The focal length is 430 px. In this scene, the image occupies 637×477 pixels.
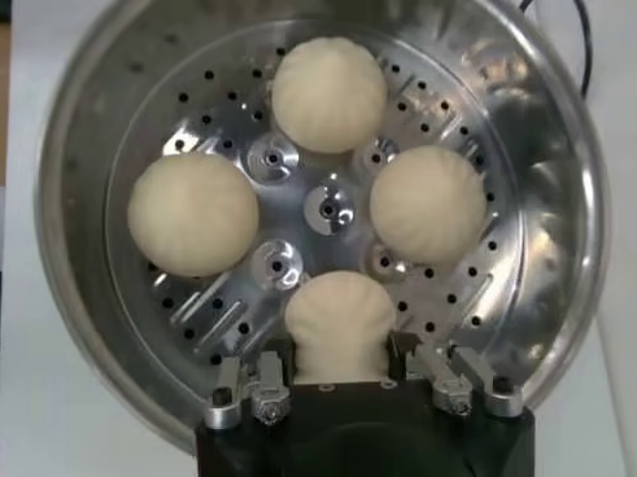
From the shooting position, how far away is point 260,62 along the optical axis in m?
0.30

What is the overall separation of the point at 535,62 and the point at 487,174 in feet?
0.25

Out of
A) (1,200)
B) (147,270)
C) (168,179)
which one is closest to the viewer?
(168,179)

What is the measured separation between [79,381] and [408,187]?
1.117 ft

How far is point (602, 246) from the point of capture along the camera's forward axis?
237 millimetres

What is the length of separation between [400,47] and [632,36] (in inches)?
16.02

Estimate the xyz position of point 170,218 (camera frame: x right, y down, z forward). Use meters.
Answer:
(-0.081, -0.011, 0.235)

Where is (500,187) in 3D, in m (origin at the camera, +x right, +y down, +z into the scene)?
(0.126, -0.036, 0.297)

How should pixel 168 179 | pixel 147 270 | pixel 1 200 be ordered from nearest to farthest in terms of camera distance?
1. pixel 168 179
2. pixel 147 270
3. pixel 1 200

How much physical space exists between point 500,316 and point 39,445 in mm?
397

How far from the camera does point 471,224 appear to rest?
261mm

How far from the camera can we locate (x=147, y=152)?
28.1 cm

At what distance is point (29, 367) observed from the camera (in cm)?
38.1

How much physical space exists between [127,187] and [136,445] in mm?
249

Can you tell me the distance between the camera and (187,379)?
258 millimetres

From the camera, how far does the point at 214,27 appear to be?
289 mm

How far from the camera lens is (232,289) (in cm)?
27.3

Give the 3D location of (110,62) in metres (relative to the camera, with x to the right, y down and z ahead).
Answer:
(-0.113, -0.095, 0.233)

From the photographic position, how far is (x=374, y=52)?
31.4 cm

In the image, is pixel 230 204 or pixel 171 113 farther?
pixel 171 113

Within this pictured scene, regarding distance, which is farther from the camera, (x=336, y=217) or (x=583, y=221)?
(x=336, y=217)

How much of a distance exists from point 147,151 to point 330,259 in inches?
5.50

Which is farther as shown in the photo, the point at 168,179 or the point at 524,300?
the point at 524,300
